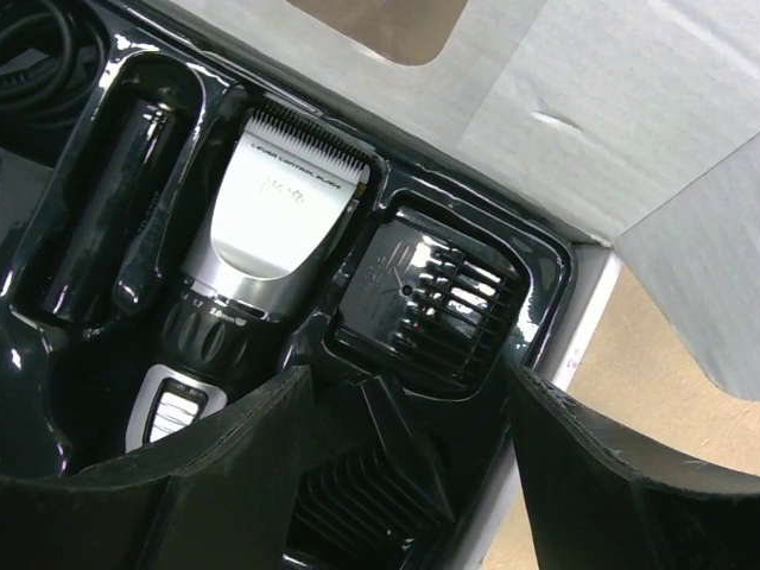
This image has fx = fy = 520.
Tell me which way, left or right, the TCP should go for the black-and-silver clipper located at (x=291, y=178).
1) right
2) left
2) left
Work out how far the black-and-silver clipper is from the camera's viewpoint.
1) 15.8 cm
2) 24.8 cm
1) 15.8 cm
